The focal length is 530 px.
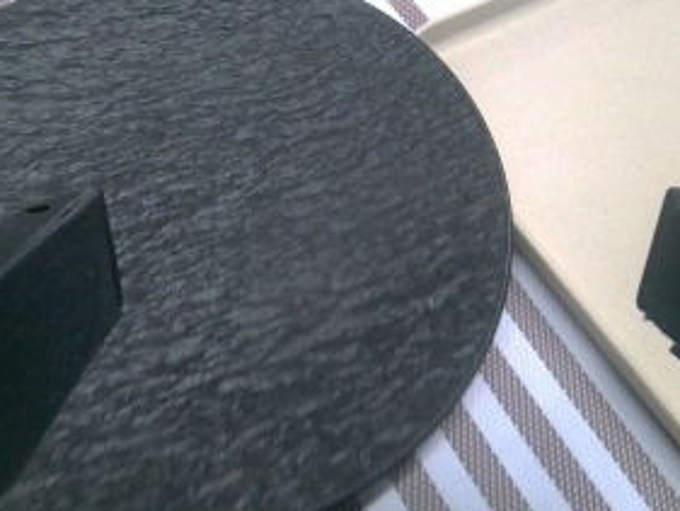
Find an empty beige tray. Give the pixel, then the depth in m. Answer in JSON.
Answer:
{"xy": [678, 110], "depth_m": 0.235}

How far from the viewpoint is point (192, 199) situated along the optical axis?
0.185 meters

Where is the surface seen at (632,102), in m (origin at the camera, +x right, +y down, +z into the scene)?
(0.132, -0.069, 0.233)

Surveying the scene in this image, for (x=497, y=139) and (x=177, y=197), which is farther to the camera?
(x=497, y=139)

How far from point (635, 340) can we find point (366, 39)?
0.152 m

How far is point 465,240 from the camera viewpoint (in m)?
0.177

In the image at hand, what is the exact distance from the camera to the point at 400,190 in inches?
7.43

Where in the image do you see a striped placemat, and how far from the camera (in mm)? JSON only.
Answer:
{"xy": [548, 446], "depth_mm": 172}

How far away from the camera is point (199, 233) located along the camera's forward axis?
0.181m

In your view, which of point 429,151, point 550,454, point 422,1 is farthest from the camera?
point 422,1

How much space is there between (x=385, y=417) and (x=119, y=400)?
3.07 inches

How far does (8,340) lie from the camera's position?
2.48 inches

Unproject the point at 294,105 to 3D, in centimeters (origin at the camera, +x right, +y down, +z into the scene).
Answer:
(-1.8, -5.8, 20.2)

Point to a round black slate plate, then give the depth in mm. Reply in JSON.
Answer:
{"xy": [245, 192], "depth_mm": 188}

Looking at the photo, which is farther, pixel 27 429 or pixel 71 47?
pixel 71 47

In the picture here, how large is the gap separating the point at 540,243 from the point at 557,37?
0.370 ft

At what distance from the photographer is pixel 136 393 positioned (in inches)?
6.13

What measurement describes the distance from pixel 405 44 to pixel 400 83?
0.018 m

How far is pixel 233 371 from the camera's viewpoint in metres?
0.161

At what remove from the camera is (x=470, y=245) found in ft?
0.578
